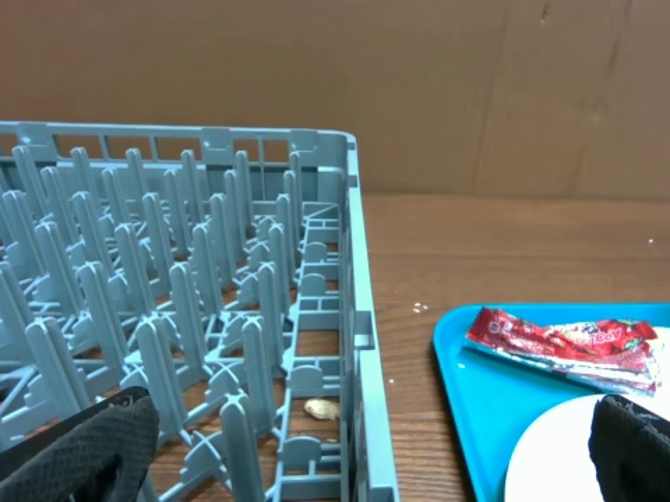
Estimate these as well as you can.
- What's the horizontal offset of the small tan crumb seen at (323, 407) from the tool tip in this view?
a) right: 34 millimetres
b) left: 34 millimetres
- b
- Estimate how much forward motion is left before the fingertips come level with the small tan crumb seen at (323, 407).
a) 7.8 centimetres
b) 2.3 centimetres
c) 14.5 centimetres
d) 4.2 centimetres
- c
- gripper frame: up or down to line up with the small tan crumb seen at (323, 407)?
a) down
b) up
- a
